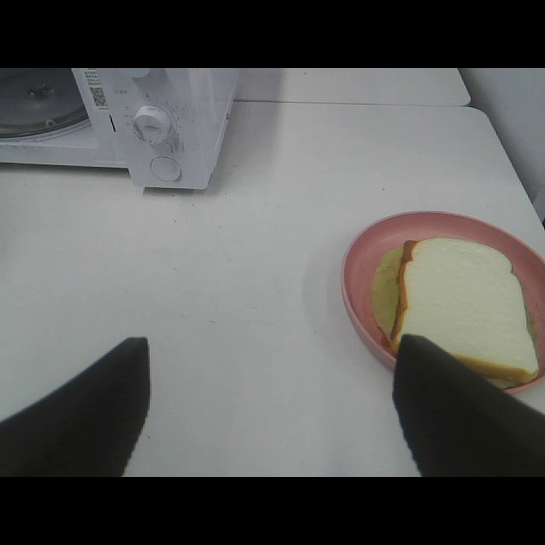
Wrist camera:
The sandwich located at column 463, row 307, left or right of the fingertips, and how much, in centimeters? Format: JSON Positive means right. {"right_cm": 16.8}
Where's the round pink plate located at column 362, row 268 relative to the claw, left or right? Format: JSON {"answer": "right"}
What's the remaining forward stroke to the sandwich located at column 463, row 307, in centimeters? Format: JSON {"answer_cm": 22.2}
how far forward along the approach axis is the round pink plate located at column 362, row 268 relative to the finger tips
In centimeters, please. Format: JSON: {"answer_cm": 30.7}
